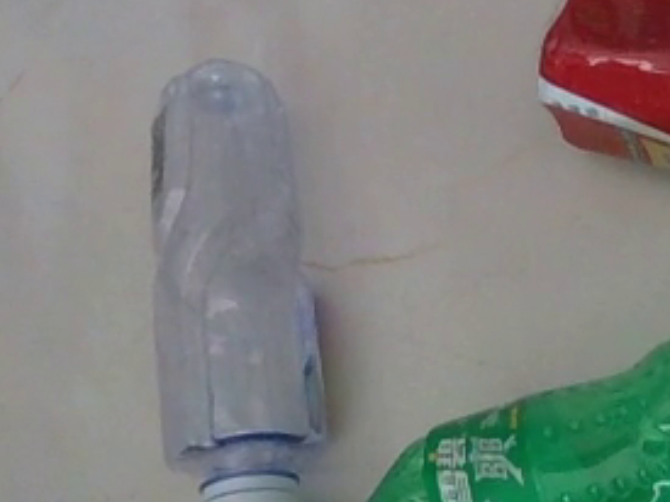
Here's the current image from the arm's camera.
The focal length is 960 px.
shallower of the green bottle near (612, 491) and the surface at (88, 205): The green bottle near (612, 491)
the surface at (10, 466) depth from viewpoint: 41.3 cm
the surface at (461, 252) range from camera: 34.5 cm
the surface at (271, 88) depth estimate: 38.8 cm
lens-to-surface at (286, 254) distance: 34.7 cm
the surface at (47, 349) camera distance: 42.8 cm
